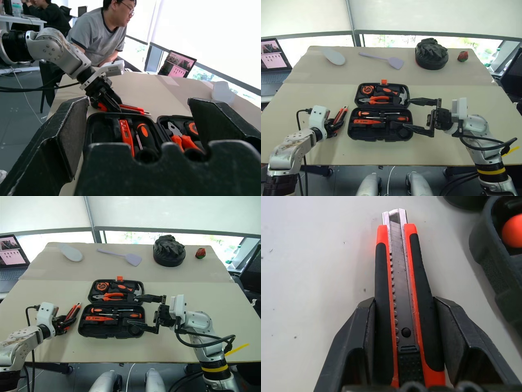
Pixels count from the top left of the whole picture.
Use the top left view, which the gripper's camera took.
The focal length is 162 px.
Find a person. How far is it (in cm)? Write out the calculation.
Location: (104, 28)
Opposite edges: (92, 10), (124, 43)
Apparent span = √((124 - 92)² + (43 - 10)²) = 46 px
Actual span ≈ 28.8 cm
Depth = focal length · actual span / apparent span = 162 · 28.8 / 46 = 101.4 cm
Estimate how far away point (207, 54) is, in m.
1.12
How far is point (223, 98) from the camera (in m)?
0.63
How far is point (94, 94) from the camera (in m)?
0.36
